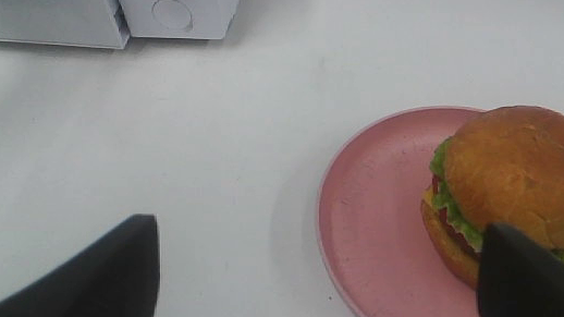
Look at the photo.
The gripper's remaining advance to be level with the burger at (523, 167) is 17.1 centimeters.
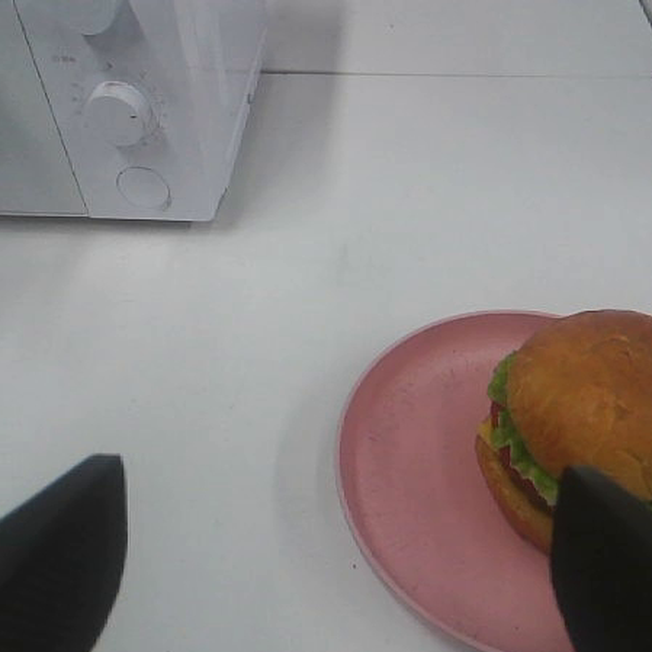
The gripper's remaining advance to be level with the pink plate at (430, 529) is 20.3 centimeters.
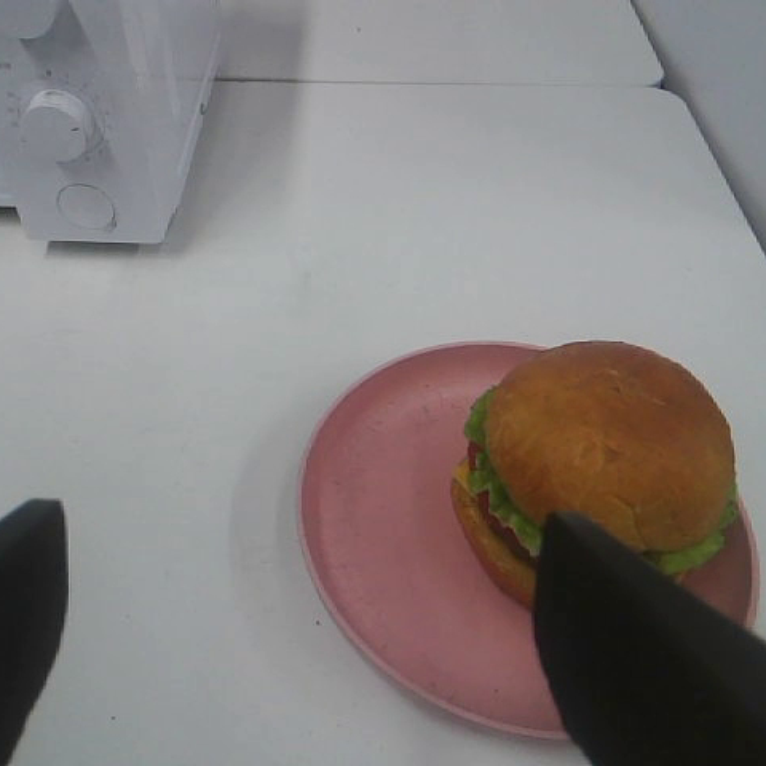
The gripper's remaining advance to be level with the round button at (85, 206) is 40.2 centimeters.
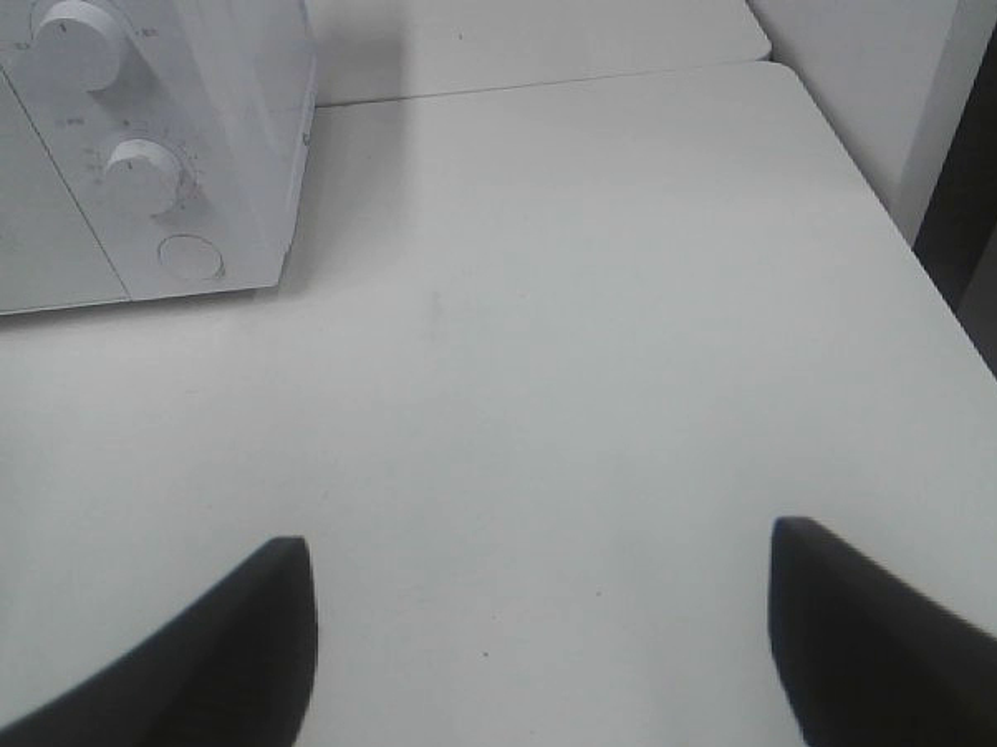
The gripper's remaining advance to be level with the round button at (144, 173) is 36.0 centimeters.
